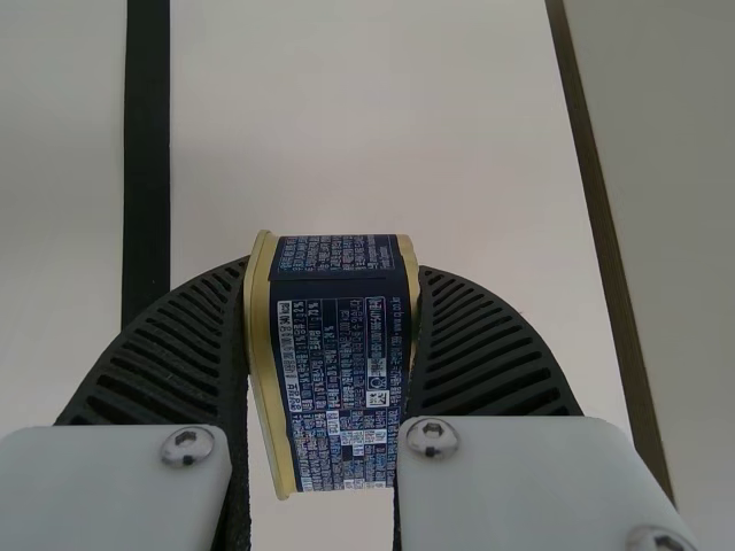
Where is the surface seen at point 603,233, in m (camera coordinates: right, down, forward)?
(0.177, -0.031, 0.338)

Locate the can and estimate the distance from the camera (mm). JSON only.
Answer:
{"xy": [269, 378], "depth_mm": 117}

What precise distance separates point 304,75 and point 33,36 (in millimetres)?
154

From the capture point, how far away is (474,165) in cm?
31.6

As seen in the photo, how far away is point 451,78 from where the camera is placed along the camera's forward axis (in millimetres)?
327

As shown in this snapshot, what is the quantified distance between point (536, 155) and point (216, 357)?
0.308m

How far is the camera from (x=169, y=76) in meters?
0.269

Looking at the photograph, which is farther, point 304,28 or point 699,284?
point 699,284

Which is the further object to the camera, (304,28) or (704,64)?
(704,64)

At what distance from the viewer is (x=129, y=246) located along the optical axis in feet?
0.796

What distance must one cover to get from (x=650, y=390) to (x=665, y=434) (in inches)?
1.24

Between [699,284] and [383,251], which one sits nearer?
[383,251]

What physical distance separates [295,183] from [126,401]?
0.707 feet

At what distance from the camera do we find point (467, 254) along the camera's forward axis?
0.983 feet

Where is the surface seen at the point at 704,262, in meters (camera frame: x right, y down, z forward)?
(0.268, -0.010, 0.356)

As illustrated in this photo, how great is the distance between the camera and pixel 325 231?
0.275 metres

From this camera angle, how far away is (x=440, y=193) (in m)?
0.304

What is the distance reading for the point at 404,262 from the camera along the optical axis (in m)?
0.121
